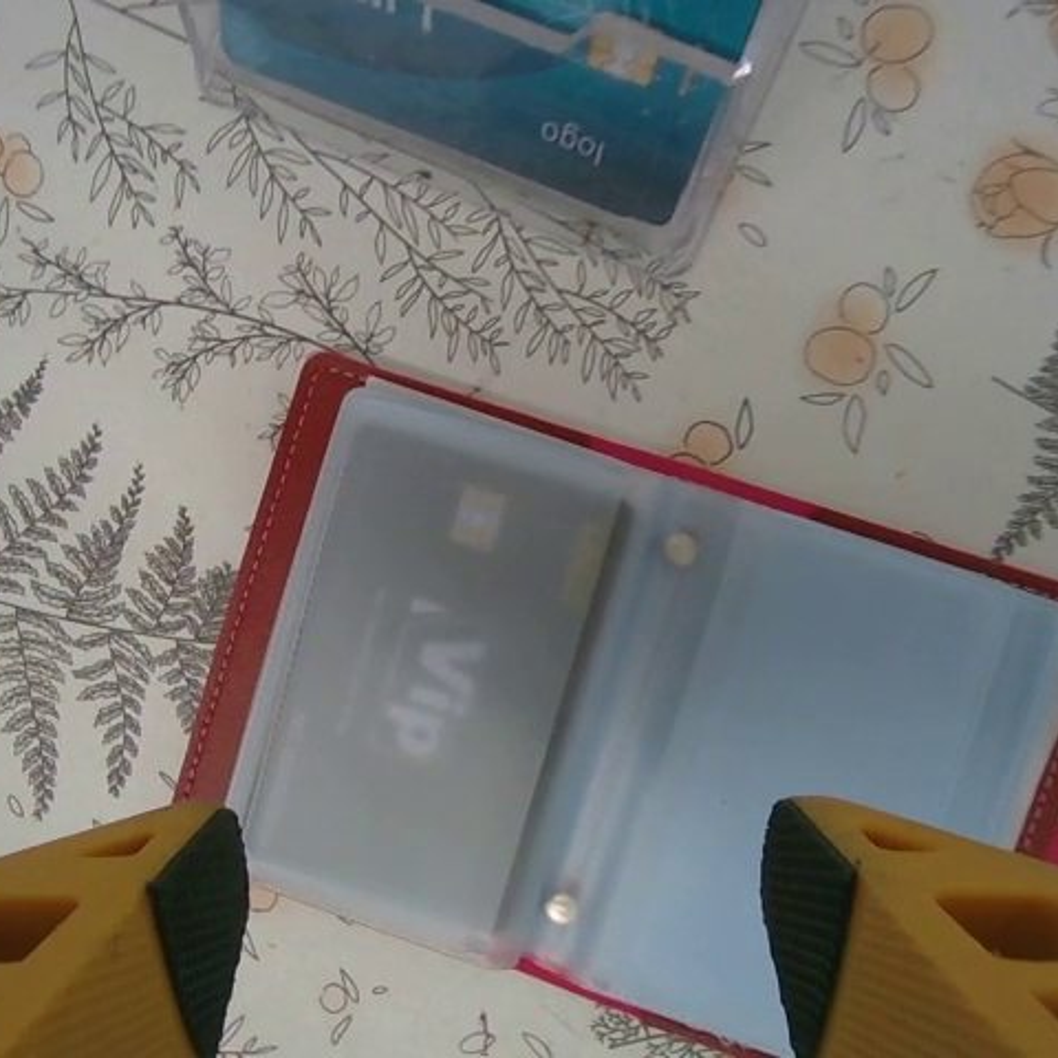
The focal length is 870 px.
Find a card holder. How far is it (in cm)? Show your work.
Location: (554, 662)
Edge pixels: (572, 978), (728, 494)
Size in pixels = √((728 − 572)² + (978 − 494)²) = 509 px
True size ≈ 9.7 cm
Depth = focal length × true size ÷ size in pixels = 870 × 9.7 ÷ 509 = 16.6 cm
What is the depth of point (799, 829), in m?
0.084
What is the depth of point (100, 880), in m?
0.072
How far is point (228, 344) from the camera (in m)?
0.177
